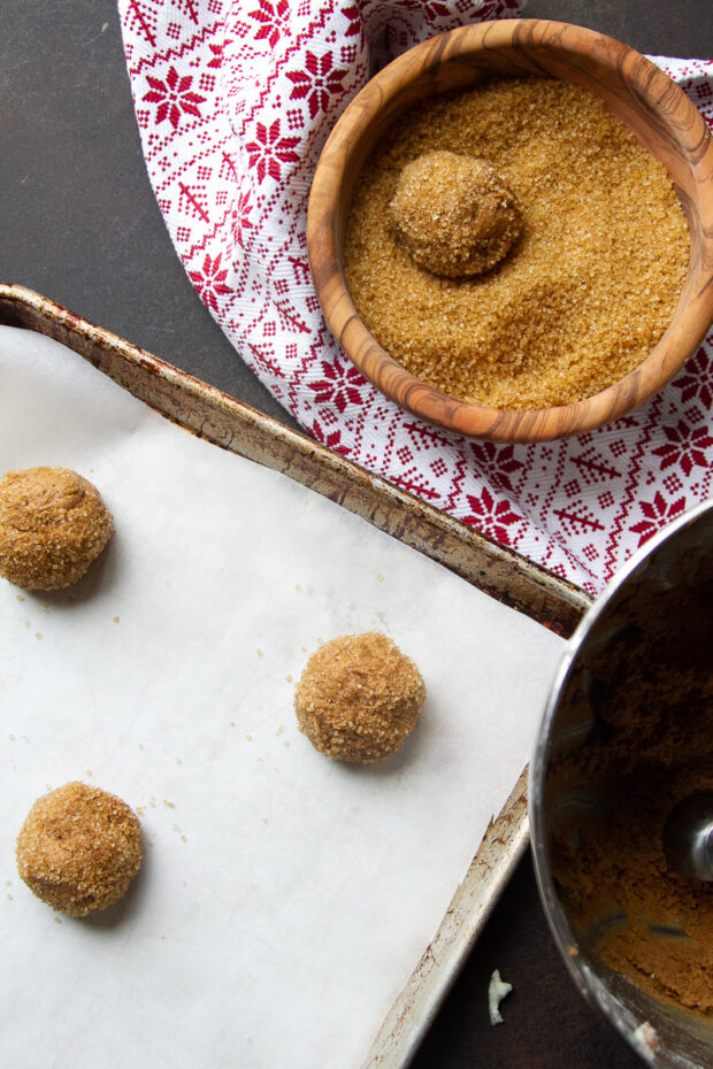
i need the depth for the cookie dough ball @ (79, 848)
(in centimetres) approximately 39.4 centimetres
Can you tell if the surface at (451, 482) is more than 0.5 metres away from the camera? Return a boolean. false
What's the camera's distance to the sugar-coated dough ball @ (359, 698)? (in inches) approximately 15.3 inches
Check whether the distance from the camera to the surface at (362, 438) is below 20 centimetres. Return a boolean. false
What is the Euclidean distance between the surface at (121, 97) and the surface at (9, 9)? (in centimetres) approximately 4.7 centimetres
